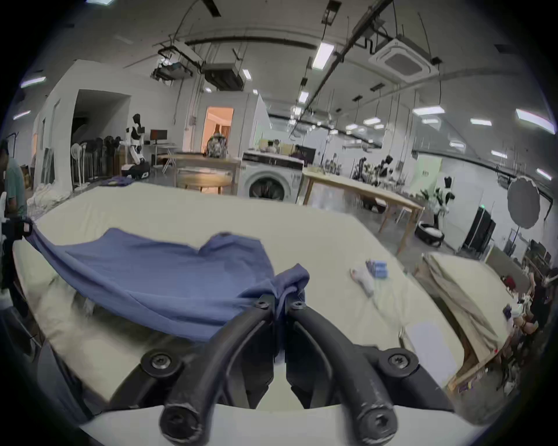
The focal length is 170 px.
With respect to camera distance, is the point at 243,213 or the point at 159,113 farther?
the point at 159,113

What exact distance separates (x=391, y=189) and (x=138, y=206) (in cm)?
479.5

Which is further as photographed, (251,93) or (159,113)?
(251,93)

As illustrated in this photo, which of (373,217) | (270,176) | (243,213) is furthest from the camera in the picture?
(373,217)

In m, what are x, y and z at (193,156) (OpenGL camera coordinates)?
(-0.931, 0.726, -1.553)

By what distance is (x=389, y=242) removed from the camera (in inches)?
90.01

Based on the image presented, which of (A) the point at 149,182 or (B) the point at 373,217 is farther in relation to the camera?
(B) the point at 373,217

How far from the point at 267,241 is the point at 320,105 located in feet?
31.299

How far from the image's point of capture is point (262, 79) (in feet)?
21.259

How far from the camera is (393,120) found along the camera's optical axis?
4.628 m

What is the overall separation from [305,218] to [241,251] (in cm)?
51.2

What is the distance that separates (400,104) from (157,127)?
356.34 inches

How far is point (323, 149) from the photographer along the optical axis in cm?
777.3

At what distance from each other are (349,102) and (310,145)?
11.537ft

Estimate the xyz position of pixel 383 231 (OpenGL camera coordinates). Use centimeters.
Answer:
(193.2, -16.3, -267.5)

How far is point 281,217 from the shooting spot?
2.884ft

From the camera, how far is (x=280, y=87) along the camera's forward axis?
6721 millimetres

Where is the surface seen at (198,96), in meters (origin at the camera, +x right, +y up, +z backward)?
(-3.117, 4.870, -4.645)

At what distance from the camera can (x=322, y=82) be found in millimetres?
4092

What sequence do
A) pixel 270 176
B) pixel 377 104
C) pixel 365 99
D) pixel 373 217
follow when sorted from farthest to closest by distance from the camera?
pixel 365 99, pixel 377 104, pixel 373 217, pixel 270 176

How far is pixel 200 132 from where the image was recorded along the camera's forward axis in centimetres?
547.4

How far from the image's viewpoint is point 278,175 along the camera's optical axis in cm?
151.4

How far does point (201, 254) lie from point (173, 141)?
21.282 feet
